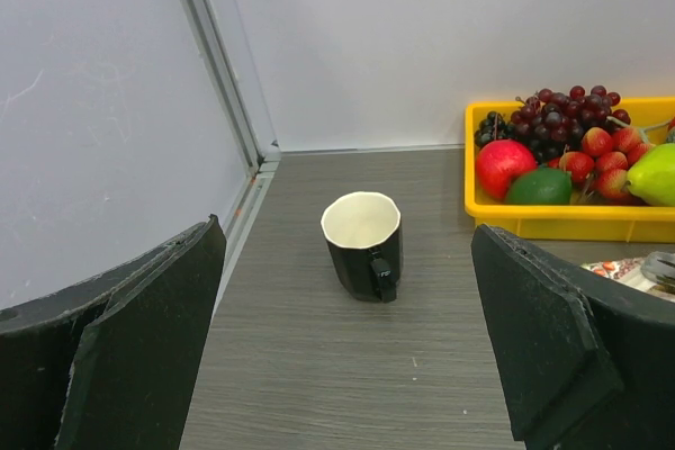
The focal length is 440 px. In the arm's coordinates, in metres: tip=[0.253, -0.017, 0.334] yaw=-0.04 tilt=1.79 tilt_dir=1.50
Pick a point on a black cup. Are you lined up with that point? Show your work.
Black cup: pixel (361, 224)
Spot straight below the gripper: below the image
Offset right in the image: about -0.027 m
Offset up in the image: about 0.259 m
Image right, in the arm's axes = (cos(yaw), sin(yaw)) = (cos(-0.04), sin(-0.04)) = (0.999, -0.040)
Image up, in the arm's axes = (-sin(yaw), cos(yaw)) = (0.040, 0.999)
Move = offset right * image right + offset up * image up = -0.027 * (0.999, -0.040) + 0.259 * (0.040, 0.999) = (-0.017, 0.260) m
New position = tip + move = (0.253, -0.017) + (-0.017, 0.260) = (0.236, 0.243) m
Distance to move = sqrt((-0.017)^2 + 0.260^2) = 0.261 m
Lined up (within 0.02 m)? 0.261 >= 0.02, so no
